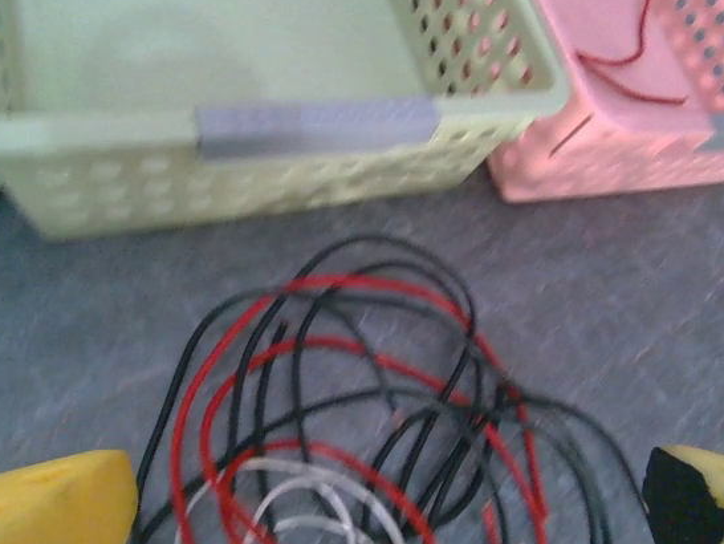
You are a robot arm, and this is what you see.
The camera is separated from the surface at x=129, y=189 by 0.182 metres.
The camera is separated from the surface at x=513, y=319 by 0.255 metres.
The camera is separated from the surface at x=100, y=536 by 0.086 metres.
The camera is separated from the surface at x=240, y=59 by 0.262 metres.
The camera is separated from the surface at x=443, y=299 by 0.248 metres.
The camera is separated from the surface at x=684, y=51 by 0.364 metres.
